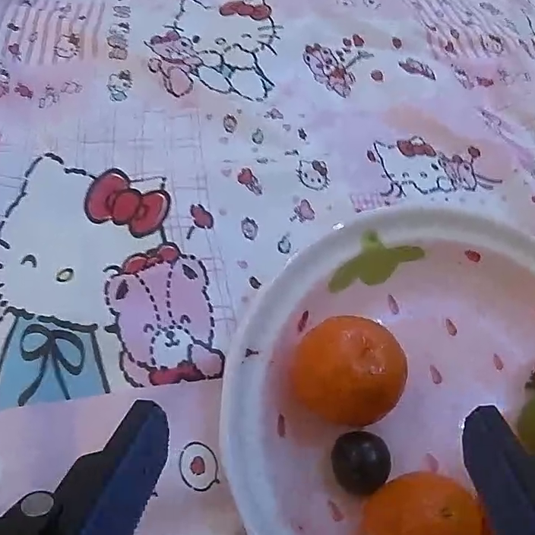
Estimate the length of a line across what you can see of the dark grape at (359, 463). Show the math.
Actual size ≈ 2.3 cm
Endpoints: (332, 468), (391, 458)
Size in pixels = √((391 − 332)² + (468 − 458)²) = 60 px
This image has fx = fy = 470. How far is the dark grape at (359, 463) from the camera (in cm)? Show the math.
Depth = focal length × actual size / size in pixels = 470 × 2.3 / 60 = 18.0 cm
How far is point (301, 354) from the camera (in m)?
0.17
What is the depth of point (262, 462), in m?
0.16
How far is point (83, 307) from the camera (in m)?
0.17
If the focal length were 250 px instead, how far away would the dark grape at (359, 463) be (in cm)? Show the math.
Depth = focal length × actual size / size in pixels = 250 × 2.3 / 60 = 9.6 cm
